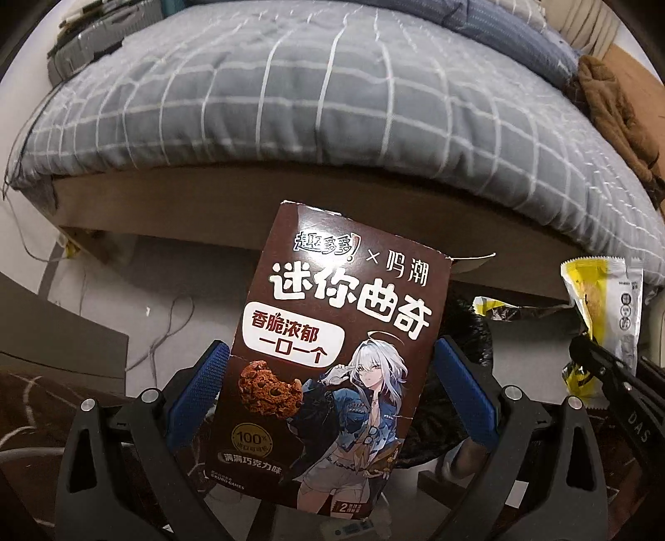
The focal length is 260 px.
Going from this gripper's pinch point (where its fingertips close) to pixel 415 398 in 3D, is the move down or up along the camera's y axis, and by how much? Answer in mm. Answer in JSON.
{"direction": "down", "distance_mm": 22}

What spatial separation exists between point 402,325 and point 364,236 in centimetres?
4.4

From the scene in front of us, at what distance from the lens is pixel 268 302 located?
105mm

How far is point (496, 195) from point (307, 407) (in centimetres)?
21.9

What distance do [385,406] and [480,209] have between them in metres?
0.219

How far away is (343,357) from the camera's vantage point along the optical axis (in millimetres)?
103

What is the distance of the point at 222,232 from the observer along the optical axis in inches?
13.21

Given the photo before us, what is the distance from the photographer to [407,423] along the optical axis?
0.326 feet

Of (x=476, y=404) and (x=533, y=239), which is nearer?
(x=476, y=404)

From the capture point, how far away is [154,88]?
143 mm

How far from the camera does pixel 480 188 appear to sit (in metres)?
0.184

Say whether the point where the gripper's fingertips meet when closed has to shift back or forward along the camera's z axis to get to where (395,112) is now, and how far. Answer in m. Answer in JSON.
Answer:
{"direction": "forward", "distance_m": 0.021}

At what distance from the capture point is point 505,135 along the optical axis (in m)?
0.152

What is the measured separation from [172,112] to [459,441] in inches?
19.93

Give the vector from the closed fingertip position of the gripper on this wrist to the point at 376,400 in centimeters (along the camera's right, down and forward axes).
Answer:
(2.1, 2.1, -3.0)

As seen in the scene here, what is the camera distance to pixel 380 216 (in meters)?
0.265

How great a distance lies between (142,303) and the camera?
1.854 feet

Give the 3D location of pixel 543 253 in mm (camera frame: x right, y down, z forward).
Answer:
(298, -28, 264)

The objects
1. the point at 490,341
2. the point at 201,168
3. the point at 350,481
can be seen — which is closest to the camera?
the point at 350,481

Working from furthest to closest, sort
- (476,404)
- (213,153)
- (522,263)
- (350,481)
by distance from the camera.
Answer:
(522,263) > (213,153) > (350,481) > (476,404)

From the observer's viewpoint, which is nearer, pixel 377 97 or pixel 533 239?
pixel 377 97

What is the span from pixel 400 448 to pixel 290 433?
5.2cm

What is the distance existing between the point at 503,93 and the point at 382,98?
0.494 ft

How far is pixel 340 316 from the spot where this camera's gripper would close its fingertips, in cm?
2.9

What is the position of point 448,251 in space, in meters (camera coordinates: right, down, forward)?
(0.154, -0.028, 0.307)

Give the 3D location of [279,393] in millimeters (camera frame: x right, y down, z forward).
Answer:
(-21, 50, 97)

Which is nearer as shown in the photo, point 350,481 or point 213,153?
point 350,481
